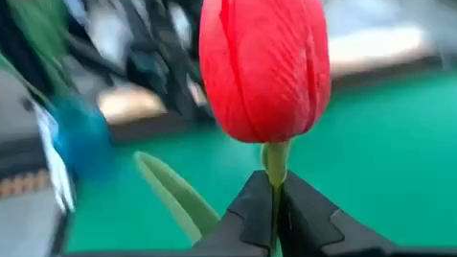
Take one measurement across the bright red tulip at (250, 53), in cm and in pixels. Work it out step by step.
True size ≈ 3.5 cm
Opposite edges: (199, 53), (328, 53)
Apparent size = 328 − 199 = 129 px
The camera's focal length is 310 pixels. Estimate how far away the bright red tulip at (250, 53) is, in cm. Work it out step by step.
Depth = focal length × true size ÷ apparent size = 310 × 3.5 ÷ 129 = 8.4 cm
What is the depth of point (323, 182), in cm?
40.9
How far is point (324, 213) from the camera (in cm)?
7.3
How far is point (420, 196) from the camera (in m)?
0.376
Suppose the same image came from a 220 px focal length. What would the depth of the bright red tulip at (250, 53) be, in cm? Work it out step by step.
Depth = focal length × true size ÷ apparent size = 220 × 3.5 ÷ 129 = 6.0 cm
